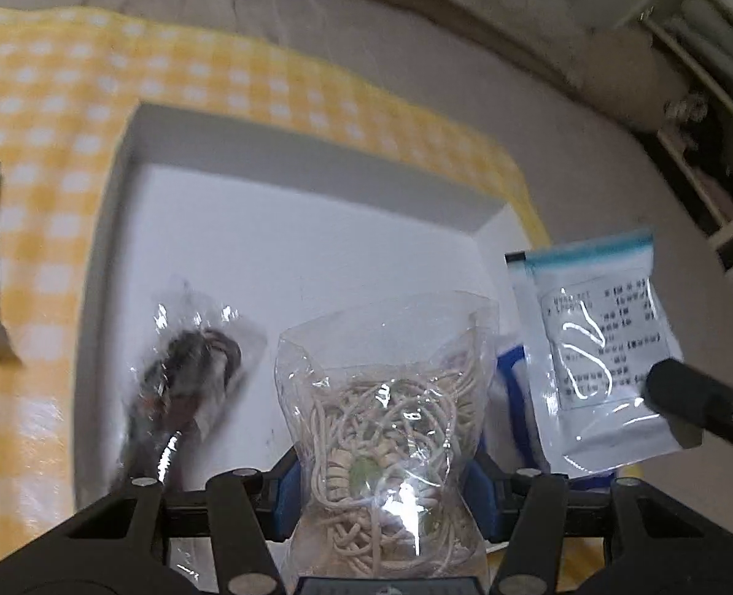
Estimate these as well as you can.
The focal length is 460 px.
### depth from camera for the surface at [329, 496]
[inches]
4.6 inches

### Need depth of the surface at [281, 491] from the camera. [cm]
10.5 centimeters

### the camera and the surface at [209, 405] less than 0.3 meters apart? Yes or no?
Yes

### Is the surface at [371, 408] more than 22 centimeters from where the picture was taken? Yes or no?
No

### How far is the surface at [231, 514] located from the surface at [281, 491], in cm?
2.6 centimeters

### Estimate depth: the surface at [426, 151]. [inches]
18.8 inches

